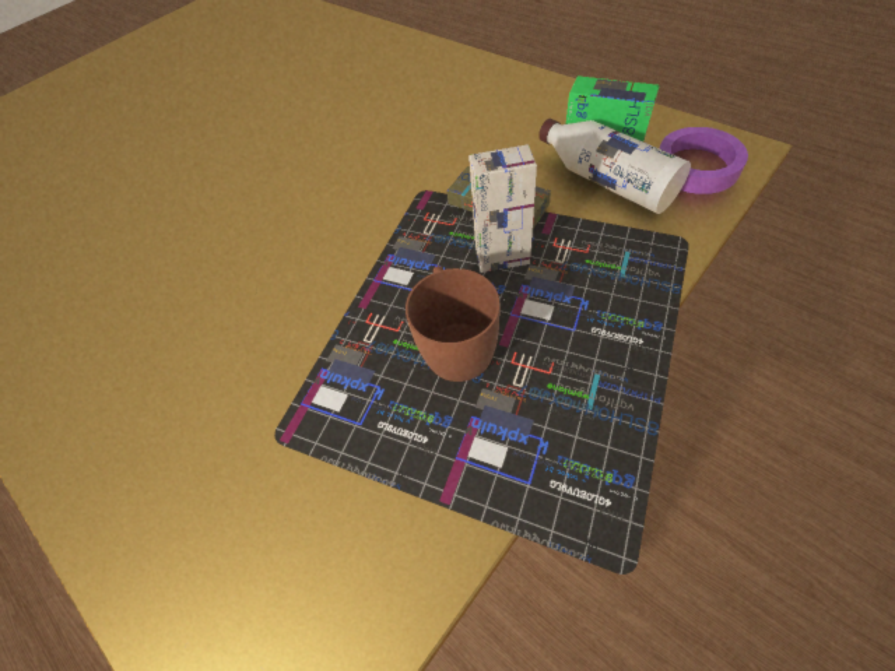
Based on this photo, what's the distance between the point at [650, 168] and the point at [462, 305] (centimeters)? 27.3
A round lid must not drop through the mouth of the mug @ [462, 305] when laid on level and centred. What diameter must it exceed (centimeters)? 8.1
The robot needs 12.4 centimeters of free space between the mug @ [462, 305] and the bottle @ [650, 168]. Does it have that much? yes
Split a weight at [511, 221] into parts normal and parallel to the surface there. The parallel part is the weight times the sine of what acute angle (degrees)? 90
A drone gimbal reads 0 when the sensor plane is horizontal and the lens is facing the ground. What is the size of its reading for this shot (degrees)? 34
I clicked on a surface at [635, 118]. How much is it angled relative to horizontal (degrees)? 90
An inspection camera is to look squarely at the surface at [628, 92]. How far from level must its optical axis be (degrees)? 89
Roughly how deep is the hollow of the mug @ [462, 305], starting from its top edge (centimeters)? 7.9
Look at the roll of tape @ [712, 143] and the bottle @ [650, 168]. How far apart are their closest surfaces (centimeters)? 1.0
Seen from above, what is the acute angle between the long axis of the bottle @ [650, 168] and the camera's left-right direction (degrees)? 46
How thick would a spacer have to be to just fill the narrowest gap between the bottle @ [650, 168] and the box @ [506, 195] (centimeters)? 12.6
